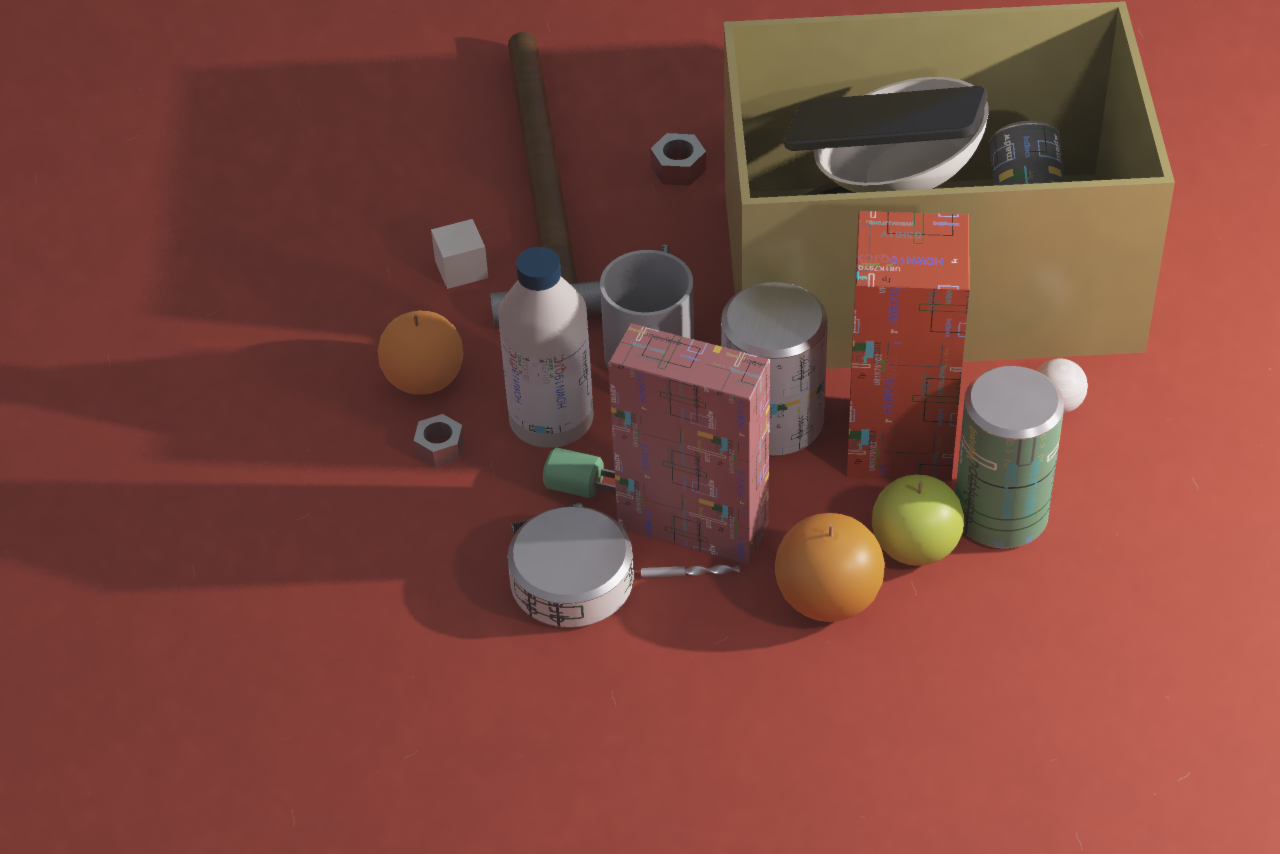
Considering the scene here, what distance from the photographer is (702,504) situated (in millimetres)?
1704

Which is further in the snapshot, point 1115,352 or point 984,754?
point 1115,352

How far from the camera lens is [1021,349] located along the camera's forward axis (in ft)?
6.068

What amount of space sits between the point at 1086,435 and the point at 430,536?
477 millimetres

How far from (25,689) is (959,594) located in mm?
635

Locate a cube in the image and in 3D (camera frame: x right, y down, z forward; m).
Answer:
[459, 253], at (-0.137, -0.132, 1.903)

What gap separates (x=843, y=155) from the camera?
6.124 feet

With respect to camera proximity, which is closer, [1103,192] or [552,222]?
[1103,192]

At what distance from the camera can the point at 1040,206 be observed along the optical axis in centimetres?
174.3

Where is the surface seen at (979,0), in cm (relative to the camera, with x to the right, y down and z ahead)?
(29.1, -36.5, 214.1)

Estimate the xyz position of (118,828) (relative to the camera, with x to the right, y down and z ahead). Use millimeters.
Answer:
(-335, 258, 1605)

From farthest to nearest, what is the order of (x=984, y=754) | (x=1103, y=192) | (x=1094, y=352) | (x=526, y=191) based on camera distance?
(x=526, y=191) > (x=1094, y=352) > (x=1103, y=192) > (x=984, y=754)

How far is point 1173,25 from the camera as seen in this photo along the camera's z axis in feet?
6.924

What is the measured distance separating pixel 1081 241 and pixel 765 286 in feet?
0.743

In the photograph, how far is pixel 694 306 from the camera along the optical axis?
6.248 feet

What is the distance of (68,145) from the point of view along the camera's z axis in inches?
80.77

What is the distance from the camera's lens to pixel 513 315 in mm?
1734

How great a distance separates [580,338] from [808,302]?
0.161 metres
